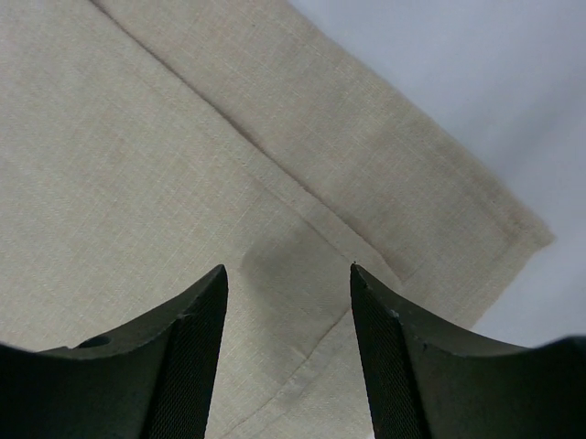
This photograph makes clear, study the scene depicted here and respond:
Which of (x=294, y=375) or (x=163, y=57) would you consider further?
(x=294, y=375)

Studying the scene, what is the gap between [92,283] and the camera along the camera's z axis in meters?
0.175

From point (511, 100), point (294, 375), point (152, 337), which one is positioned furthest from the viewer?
point (294, 375)

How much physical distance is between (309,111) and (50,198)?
0.418 ft

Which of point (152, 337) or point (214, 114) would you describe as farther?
point (214, 114)

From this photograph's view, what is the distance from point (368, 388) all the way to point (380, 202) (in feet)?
0.252

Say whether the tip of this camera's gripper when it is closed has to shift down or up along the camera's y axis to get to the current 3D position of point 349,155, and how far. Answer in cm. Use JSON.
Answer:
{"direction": "up", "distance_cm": 4.9}

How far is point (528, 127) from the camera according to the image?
5.82 inches

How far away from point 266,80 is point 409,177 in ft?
0.243

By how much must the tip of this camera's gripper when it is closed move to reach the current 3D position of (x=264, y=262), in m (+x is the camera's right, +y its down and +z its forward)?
(-0.011, -0.001, 0.018)

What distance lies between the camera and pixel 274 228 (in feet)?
0.536

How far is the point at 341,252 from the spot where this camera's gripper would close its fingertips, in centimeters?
2.9

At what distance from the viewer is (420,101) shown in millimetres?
149

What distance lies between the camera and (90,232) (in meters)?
0.169

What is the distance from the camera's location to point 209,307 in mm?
115

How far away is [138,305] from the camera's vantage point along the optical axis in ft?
0.577

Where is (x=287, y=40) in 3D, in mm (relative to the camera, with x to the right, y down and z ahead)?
(-2, -74, 147)

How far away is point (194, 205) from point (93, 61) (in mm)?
75

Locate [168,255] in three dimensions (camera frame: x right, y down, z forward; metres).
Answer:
(-0.058, 0.017, 0.170)

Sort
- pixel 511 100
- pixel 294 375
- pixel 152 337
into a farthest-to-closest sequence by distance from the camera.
pixel 294 375, pixel 511 100, pixel 152 337

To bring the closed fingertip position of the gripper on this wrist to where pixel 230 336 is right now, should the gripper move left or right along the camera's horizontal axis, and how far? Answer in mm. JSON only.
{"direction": "left", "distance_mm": 28}

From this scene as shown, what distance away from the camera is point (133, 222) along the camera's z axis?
167mm

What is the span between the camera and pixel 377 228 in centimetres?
16.0

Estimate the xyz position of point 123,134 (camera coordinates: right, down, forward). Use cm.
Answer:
(-7.5, -3.8, 15.9)

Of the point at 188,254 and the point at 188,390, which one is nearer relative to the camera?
the point at 188,390

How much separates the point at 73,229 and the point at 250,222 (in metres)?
0.086

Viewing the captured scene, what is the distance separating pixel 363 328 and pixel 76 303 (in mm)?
144
